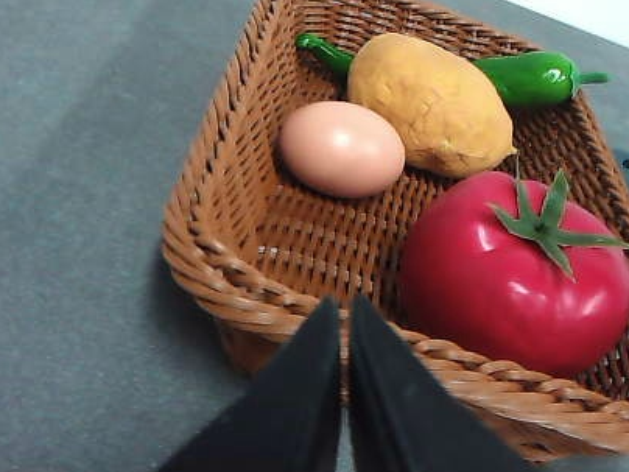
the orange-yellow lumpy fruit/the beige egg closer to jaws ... the beige egg
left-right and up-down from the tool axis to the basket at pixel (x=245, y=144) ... 39 mm left / 23 mm down
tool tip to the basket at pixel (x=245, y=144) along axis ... 150 mm
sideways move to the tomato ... 56 mm right
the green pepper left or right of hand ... right
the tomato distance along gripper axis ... 101 mm
